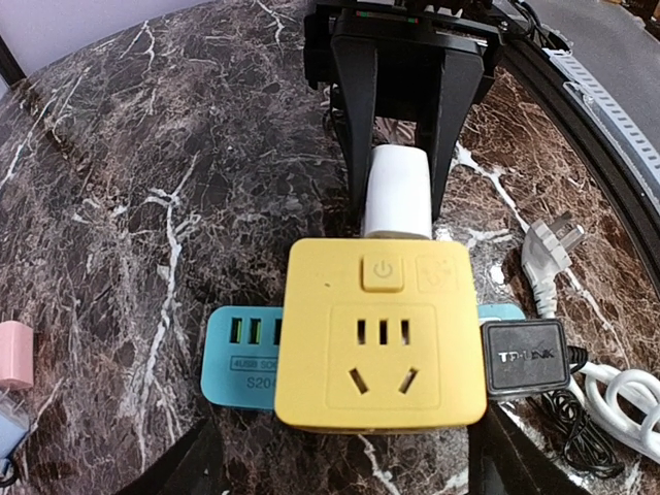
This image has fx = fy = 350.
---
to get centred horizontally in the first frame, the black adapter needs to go left.
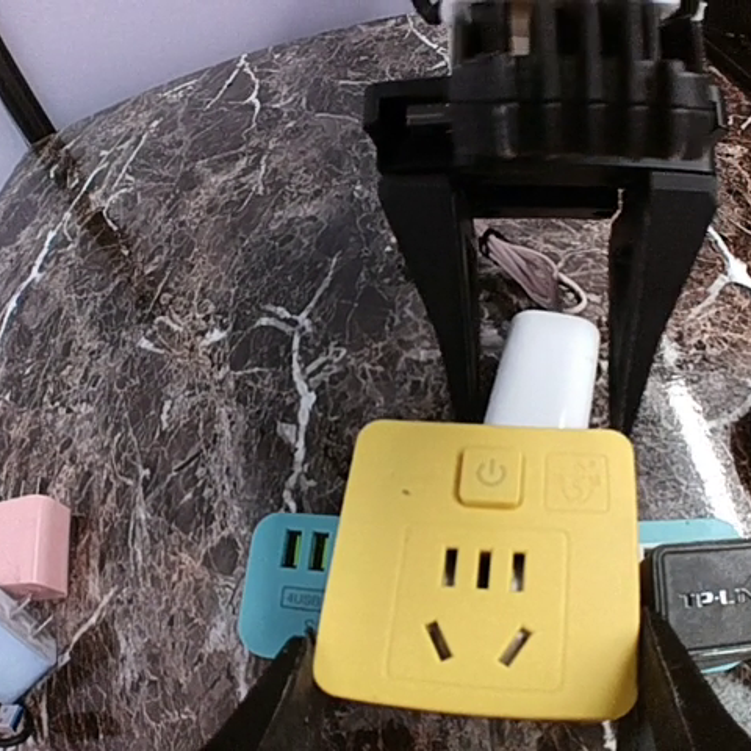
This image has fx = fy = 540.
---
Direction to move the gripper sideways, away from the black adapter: left.
